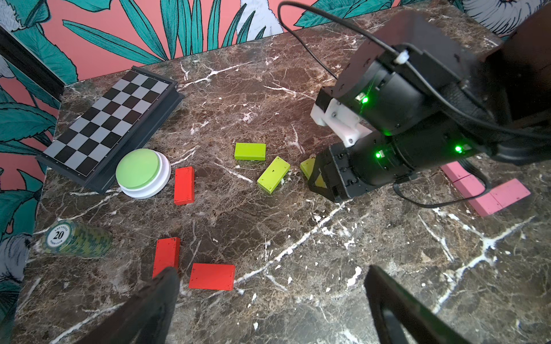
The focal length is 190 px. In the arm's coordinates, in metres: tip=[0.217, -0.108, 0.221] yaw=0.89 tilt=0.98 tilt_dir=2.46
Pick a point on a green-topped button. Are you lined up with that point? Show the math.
Green-topped button: pixel (138, 166)
Going straight down, the gripper lands at: (272, 279)
Error right in the picture ≈ -0.226 m
Error up in the picture ≈ 0.159 m
Picture right, in the arm's axes = (cos(yaw), sin(yaw)) = (cos(0.89), sin(0.89)) = (0.629, 0.777)
Picture up, in the arm's axes = (-sin(yaw), cos(yaw)) = (-0.777, 0.629)
Move = error right × picture right + error up × picture up = -0.226 × (0.629, 0.777) + 0.159 × (-0.777, 0.629) = (-0.266, -0.076) m
Goal = tip + move = (0.217, -0.108) + (-0.266, -0.076) = (-0.049, -0.184) m
Distance to move = √((-0.266)² + (-0.076)²) = 0.277 m
Lined up (within 0.02 m)? 0.277 ≥ 0.02, so no
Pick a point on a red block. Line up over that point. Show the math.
Red block: pixel (211, 276)
Going straight down, the gripper lands at: (272, 279)
Error right in the picture ≈ -0.086 m
Error up in the picture ≈ 0.004 m
Picture right, in the arm's axes = (cos(yaw), sin(yaw)) = (cos(0.89), sin(0.89)) = (0.629, 0.777)
Picture up, in the arm's axes = (-sin(yaw), cos(yaw)) = (-0.777, 0.629)
Move = error right × picture right + error up × picture up = -0.086 × (0.629, 0.777) + 0.004 × (-0.777, 0.629) = (-0.057, -0.064) m
Goal = tip + move = (0.217, -0.108) + (-0.057, -0.064) = (0.160, -0.172) m
Distance to move = √((-0.057)² + (-0.064)²) = 0.086 m
Lined up before moving (within 0.02 m)? 0.086 ≥ 0.02, so no
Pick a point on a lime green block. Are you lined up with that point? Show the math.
Lime green block: pixel (276, 171)
Going straight down, the gripper lands at: (272, 279)
Error right in the picture ≈ 0.009 m
Error up in the picture ≈ 0.158 m
Picture right, in the arm's axes = (cos(yaw), sin(yaw)) = (cos(0.89), sin(0.89)) = (0.629, 0.777)
Picture up, in the arm's axes = (-sin(yaw), cos(yaw)) = (-0.777, 0.629)
Move = error right × picture right + error up × picture up = 0.009 × (0.629, 0.777) + 0.158 × (-0.777, 0.629) = (-0.117, 0.106) m
Goal = tip + move = (0.217, -0.108) + (-0.117, 0.106) = (0.100, -0.002) m
Distance to move = √((-0.117)² + 0.106²) = 0.158 m
Lined up (within 0.02 m)? 0.158 ≥ 0.02, so no
